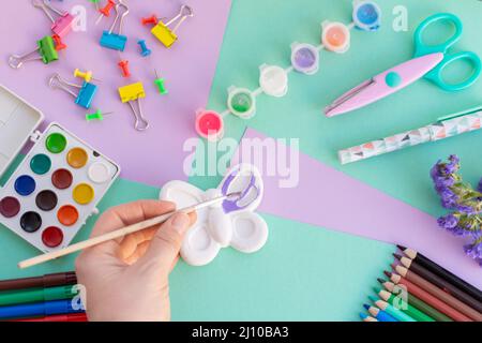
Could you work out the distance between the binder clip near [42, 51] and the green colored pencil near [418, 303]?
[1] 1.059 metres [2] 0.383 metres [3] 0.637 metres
[2] 0.383 metres

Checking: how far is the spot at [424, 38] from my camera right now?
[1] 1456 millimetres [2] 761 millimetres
[2] 761 millimetres

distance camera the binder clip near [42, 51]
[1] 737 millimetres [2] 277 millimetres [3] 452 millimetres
[1] 737 millimetres

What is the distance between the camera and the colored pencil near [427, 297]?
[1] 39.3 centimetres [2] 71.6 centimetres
[2] 71.6 centimetres

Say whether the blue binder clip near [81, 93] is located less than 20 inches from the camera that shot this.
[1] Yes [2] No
[2] No

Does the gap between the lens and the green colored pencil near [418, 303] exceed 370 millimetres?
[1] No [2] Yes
[2] Yes

